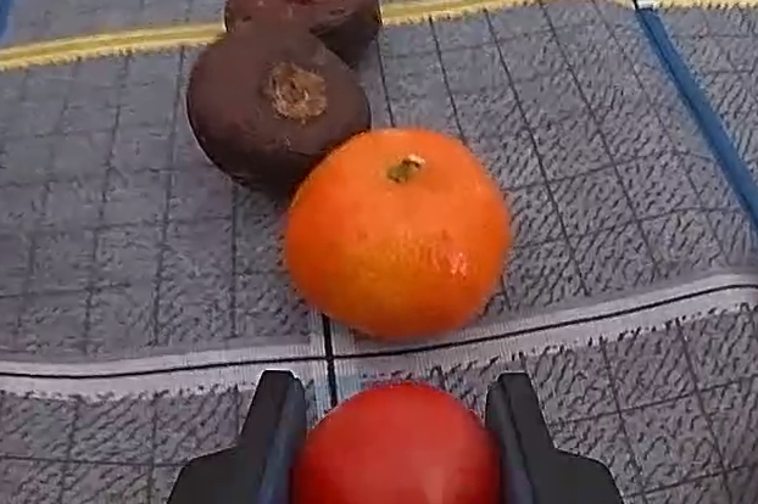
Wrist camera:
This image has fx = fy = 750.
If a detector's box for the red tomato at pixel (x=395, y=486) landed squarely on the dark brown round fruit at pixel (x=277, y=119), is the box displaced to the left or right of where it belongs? left
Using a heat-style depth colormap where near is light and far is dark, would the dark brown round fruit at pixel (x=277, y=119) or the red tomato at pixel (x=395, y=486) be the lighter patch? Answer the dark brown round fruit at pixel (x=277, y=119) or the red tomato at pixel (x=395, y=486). the red tomato
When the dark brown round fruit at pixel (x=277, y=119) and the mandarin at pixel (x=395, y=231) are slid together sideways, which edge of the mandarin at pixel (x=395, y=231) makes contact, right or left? left
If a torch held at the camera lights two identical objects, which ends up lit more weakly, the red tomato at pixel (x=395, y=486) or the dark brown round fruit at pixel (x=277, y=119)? the dark brown round fruit
